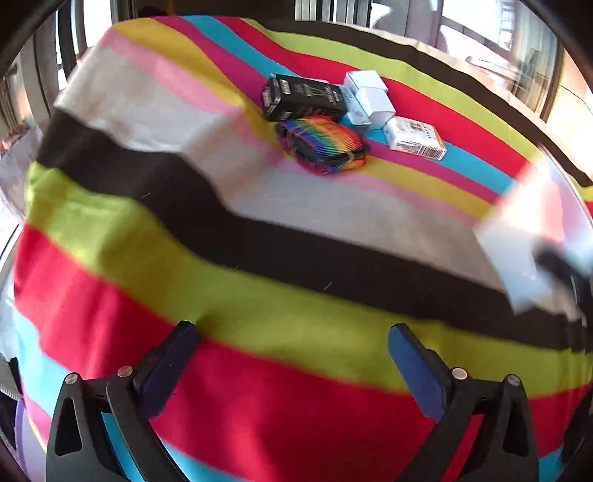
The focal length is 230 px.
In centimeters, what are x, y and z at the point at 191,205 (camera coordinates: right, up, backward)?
(-6.1, 2.7, -12.5)

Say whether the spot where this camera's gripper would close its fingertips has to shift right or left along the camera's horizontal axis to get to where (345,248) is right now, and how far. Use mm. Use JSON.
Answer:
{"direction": "right", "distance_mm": 33}

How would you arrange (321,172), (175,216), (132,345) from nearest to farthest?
(132,345)
(175,216)
(321,172)

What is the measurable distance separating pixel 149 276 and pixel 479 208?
0.937 feet

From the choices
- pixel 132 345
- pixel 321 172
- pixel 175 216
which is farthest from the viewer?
pixel 321 172

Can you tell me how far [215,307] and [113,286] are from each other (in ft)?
0.180

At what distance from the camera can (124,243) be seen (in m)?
0.092

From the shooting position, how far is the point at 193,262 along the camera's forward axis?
120 mm

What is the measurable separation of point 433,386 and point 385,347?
0.047 metres

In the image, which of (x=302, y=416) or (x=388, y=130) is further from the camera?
(x=388, y=130)

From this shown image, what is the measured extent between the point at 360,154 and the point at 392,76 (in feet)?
0.573

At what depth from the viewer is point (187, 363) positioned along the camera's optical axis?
0.293 feet

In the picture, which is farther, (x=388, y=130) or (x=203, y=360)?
(x=388, y=130)

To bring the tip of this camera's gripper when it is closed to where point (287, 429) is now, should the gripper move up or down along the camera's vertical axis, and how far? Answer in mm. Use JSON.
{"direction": "down", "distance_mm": 45}

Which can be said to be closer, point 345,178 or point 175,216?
point 175,216

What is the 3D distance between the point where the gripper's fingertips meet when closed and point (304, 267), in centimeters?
2.6

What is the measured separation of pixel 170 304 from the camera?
104mm

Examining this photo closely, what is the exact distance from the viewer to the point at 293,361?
0.102 metres

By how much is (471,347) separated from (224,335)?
148 mm

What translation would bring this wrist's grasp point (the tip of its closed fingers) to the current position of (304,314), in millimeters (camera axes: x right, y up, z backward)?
(6, 2, 14)

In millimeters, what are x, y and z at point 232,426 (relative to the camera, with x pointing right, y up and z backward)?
(-27, -79, -79)

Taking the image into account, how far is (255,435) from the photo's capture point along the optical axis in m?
0.078

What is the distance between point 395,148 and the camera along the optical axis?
21.2 centimetres

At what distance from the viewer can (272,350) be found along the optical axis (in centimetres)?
10.4

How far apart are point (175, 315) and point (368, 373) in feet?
0.334

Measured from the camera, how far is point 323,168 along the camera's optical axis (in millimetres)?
179

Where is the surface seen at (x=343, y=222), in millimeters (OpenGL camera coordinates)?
(34, 20, -154)
